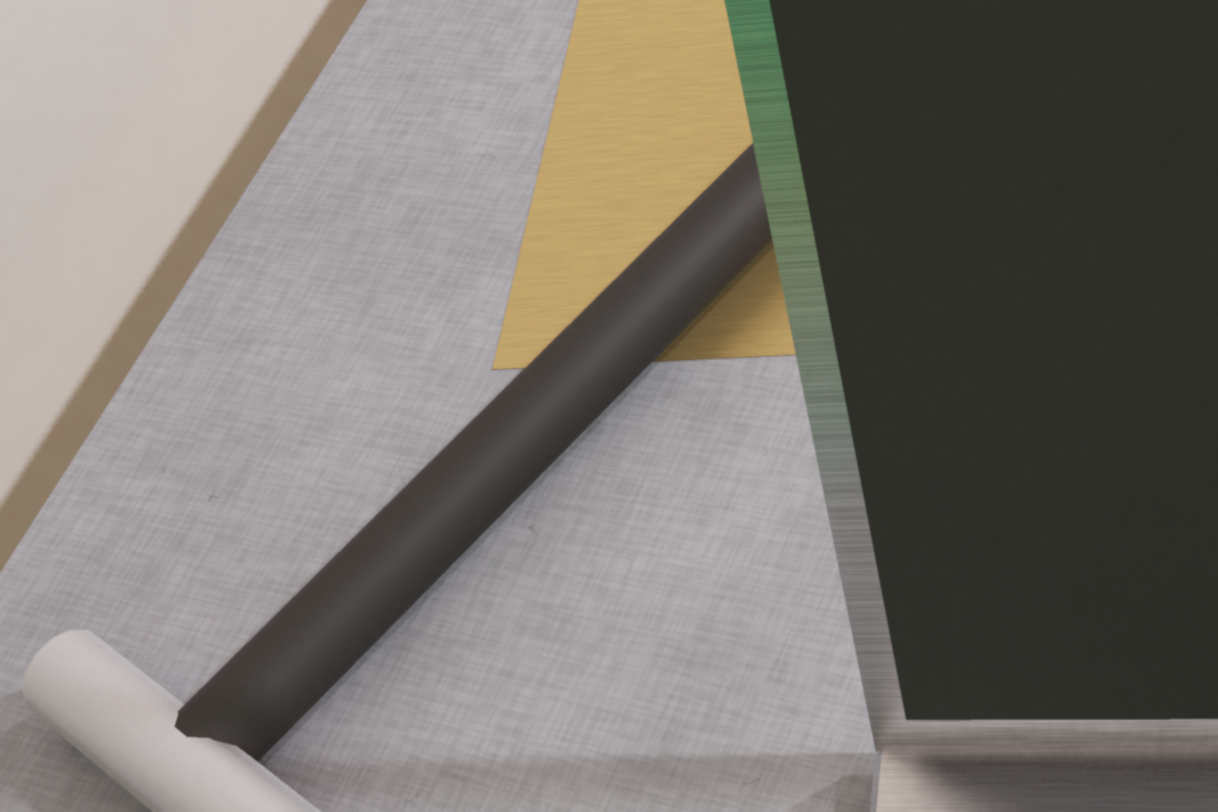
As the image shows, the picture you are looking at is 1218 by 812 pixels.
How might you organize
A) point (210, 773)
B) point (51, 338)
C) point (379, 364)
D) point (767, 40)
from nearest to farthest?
point (767, 40) < point (210, 773) < point (379, 364) < point (51, 338)

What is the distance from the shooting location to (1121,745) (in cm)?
56.8

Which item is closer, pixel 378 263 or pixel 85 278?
pixel 378 263

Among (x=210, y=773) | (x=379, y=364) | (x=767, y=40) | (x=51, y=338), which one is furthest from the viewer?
(x=51, y=338)

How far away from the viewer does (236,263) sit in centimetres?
77.3

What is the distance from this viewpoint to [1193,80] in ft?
1.507

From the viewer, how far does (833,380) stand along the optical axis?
1.710ft

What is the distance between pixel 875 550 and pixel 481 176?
0.266m

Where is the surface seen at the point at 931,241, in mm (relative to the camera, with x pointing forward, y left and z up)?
(494, -66, 34)

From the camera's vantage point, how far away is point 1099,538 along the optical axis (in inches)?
20.91

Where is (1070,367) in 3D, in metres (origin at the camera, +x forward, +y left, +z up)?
(0.505, -0.097, 0.008)

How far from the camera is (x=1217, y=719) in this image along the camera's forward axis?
556 millimetres

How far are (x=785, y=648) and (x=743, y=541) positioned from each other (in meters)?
0.038

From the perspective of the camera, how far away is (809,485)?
65.6 cm

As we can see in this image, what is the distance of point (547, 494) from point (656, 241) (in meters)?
0.081

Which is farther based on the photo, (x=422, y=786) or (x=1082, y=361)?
(x=422, y=786)

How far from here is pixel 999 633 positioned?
1.818ft

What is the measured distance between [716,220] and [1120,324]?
0.214m

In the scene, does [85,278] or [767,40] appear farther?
[85,278]

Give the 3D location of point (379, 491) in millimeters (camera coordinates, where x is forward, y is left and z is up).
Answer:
(695, 66, -25)

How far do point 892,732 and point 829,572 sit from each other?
0.066 meters

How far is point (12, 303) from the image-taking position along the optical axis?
80.0 cm

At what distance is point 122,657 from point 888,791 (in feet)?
0.706
